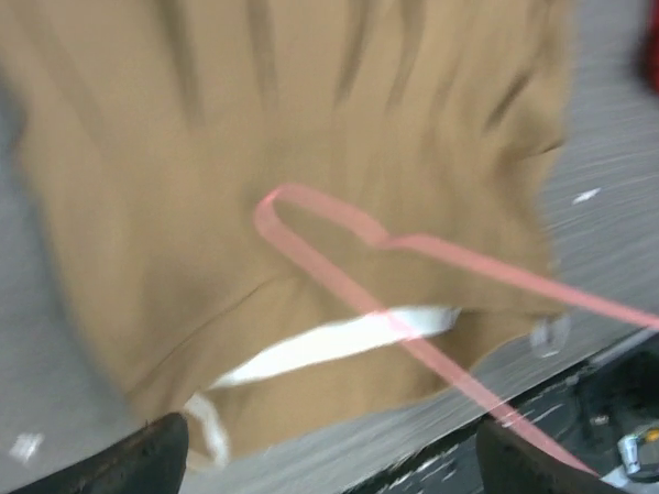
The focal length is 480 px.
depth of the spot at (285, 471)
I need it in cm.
32.4 cm

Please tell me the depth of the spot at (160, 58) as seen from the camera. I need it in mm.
248 mm

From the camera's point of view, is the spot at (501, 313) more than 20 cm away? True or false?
True

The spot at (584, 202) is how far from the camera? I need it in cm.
46.3 cm

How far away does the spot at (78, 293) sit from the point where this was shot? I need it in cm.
23.2 cm

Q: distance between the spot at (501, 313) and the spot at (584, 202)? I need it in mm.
169 mm

